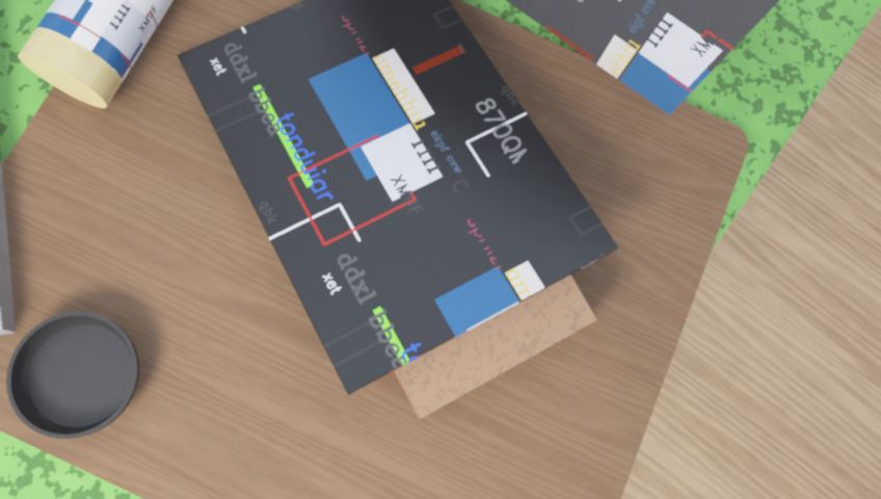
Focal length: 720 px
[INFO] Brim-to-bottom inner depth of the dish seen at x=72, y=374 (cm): 1.0
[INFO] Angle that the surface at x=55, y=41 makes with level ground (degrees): 1
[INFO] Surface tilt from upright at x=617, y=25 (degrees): 0
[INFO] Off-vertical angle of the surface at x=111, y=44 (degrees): 35
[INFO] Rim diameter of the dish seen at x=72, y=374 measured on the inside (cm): 5.4
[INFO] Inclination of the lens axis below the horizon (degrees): 76
